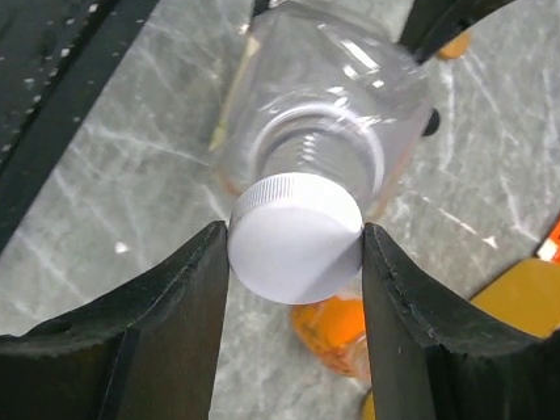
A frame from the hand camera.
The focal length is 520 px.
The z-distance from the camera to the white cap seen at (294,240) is 6 in.
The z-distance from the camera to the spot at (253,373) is 19 in.
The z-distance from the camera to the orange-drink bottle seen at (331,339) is 17 in.
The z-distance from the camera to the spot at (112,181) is 16 in.
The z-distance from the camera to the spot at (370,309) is 3 in.
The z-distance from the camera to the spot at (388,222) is 20 in.
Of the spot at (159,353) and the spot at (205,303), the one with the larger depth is the spot at (205,303).
